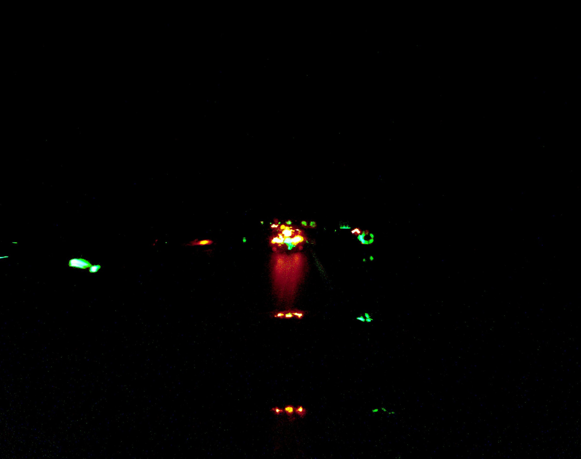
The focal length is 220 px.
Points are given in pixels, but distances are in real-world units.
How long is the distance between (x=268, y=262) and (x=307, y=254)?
133 inches

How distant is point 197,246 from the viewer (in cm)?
923

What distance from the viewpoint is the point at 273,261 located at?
10.7 meters

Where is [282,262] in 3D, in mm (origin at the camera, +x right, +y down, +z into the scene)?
(-600, 1603, 10432)

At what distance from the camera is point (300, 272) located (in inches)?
302

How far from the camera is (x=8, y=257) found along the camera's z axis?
127 inches

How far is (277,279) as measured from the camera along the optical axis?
6.78m

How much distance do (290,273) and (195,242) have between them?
13.9ft

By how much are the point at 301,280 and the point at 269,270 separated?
1.98 m

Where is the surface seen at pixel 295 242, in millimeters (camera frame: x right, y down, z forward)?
(48, 932, 14466)

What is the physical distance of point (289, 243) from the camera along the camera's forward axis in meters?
14.5

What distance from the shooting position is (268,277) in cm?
704

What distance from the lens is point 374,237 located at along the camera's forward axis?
18.2 metres

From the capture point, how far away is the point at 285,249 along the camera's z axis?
1441 cm

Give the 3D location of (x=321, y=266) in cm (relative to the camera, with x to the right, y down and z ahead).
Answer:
(111, 152, 883)
